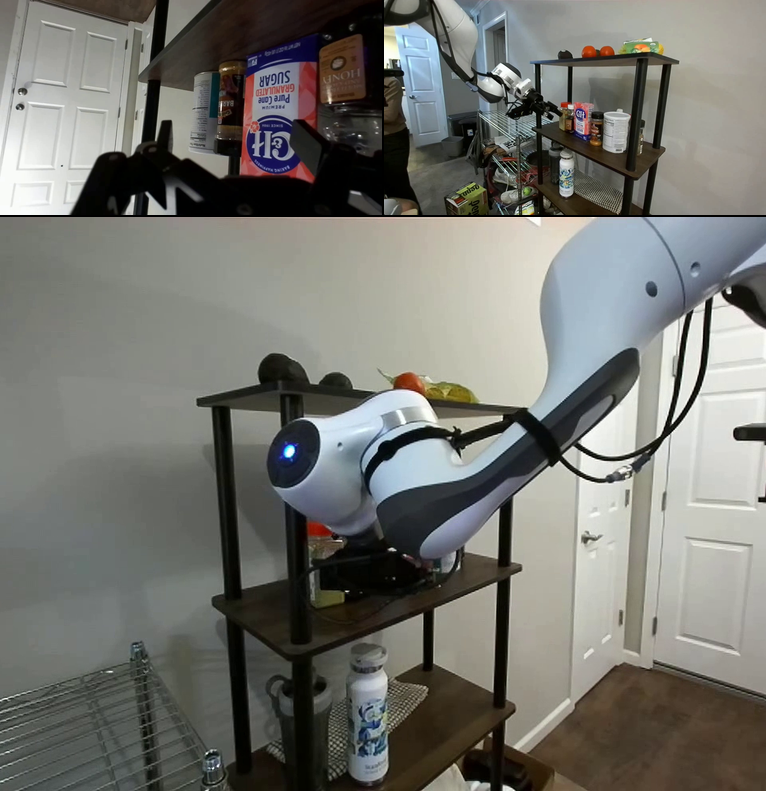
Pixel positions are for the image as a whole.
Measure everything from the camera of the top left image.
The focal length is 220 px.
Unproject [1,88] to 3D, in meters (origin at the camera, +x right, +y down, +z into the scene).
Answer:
(-1.656, -0.166, 1.900)

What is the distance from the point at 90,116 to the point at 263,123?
7.358 feet

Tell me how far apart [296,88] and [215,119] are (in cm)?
15.1

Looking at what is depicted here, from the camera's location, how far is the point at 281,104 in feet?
0.768

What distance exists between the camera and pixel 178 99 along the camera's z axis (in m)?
1.418

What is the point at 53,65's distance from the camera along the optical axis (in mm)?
2083

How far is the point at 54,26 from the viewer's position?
2107mm

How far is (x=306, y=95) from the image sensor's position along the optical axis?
213 millimetres

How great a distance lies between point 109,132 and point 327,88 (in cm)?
231.6

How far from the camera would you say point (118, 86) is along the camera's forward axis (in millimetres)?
2338

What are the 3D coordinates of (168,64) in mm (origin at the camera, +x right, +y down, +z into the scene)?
(-39, -73, 361)

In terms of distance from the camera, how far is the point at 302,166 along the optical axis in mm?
206

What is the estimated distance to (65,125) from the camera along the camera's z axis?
209.7 centimetres

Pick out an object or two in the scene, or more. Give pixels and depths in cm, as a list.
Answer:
- bottle labelled Honey (341,70): 17.6 cm

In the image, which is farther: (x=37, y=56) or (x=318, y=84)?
(x=37, y=56)

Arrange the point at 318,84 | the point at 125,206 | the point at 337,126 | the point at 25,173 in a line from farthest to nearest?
1. the point at 25,173
2. the point at 318,84
3. the point at 337,126
4. the point at 125,206

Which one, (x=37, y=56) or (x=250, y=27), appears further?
(x=37, y=56)

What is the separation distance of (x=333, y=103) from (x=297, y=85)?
0.046m
